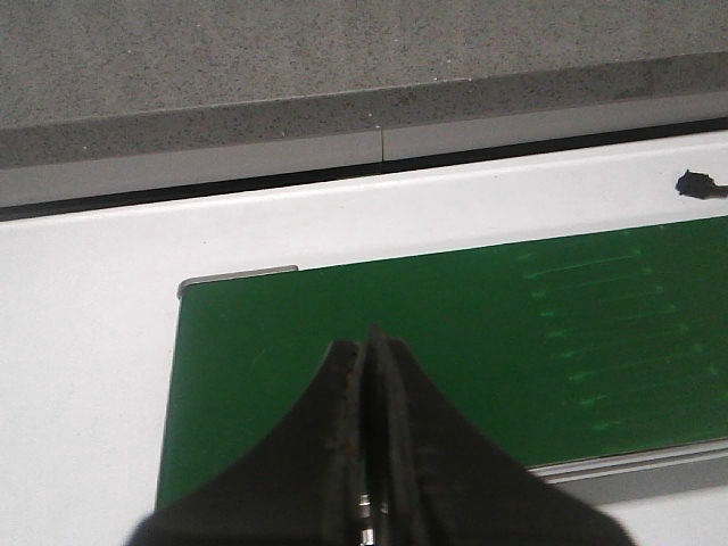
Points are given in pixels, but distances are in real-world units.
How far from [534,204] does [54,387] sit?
41.2 centimetres

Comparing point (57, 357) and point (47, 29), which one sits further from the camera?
point (47, 29)

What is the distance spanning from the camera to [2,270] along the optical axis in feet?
1.575

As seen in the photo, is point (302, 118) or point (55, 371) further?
point (302, 118)

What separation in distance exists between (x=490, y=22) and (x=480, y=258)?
287 millimetres

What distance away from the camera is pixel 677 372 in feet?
1.011

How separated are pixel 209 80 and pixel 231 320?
0.248 m

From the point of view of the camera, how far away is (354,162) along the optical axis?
1.773ft

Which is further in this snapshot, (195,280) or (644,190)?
(644,190)

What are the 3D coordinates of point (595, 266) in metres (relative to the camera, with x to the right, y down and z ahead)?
(0.149, 0.012, 0.362)

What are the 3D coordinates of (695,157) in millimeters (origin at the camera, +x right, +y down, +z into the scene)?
(315, -86, 537)

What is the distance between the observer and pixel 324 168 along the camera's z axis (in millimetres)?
542

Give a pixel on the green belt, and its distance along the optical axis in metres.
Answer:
(455,342), 0.330 metres

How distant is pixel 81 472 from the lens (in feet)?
1.164

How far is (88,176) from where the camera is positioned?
0.510m

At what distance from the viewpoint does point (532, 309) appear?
0.342 m

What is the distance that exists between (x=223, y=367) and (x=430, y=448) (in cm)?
27.2

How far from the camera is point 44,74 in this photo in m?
0.515
